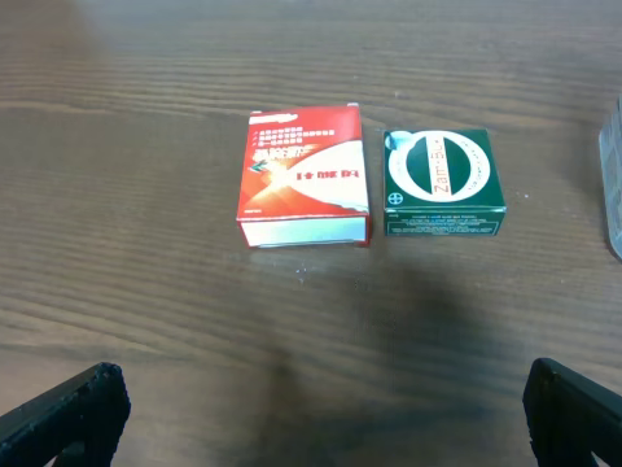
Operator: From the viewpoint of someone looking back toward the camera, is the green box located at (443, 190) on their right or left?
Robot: left
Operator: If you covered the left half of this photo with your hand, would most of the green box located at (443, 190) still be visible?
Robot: yes
